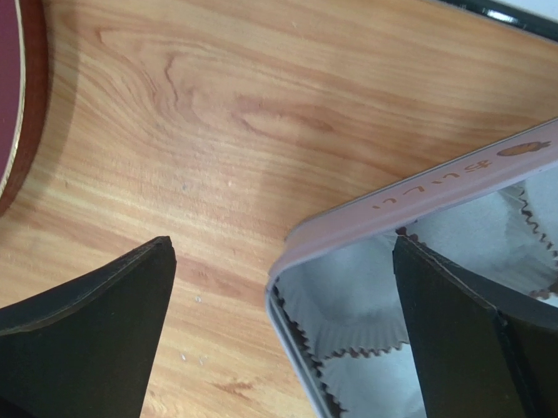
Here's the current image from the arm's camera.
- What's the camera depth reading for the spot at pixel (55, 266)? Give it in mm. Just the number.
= 243
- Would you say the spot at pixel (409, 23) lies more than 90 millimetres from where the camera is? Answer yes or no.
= yes
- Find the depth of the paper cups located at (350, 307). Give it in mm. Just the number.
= 198
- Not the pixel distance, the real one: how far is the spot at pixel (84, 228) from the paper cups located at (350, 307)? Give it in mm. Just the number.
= 156
